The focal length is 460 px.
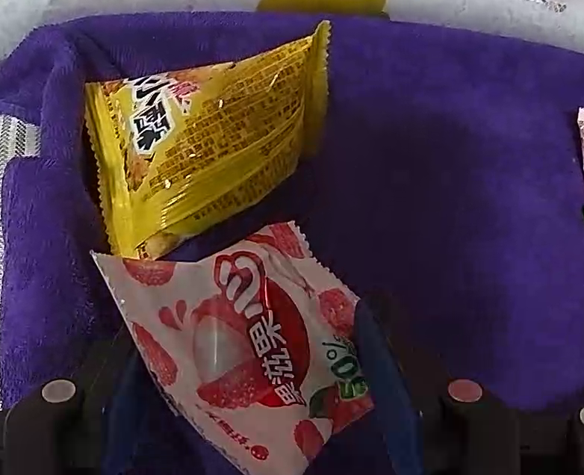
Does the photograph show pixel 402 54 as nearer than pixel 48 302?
No

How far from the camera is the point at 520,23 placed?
0.204 m

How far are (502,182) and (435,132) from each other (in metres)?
0.044

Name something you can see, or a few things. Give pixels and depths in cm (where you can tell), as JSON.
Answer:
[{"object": "pink lychee packet", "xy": [245, 361]}, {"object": "yellow snack bag", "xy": [200, 144], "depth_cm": 12.6}]

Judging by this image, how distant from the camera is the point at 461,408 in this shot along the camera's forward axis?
0.070 m

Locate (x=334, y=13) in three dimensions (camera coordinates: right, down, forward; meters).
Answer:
(0.019, -0.092, 0.173)

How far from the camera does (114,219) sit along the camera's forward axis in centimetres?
13.7

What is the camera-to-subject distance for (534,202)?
0.215m

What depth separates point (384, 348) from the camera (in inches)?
3.46

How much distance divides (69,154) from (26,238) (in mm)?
30

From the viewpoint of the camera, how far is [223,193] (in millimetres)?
132

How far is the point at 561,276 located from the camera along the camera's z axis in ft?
0.669

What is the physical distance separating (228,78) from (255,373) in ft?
0.269

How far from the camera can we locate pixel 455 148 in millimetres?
212

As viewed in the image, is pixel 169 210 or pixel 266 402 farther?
pixel 169 210

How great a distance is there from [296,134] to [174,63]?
0.061m

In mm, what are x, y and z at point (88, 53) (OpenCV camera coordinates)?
(-72, -64, 141)

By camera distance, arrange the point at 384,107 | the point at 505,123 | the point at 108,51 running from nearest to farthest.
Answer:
the point at 108,51 → the point at 384,107 → the point at 505,123
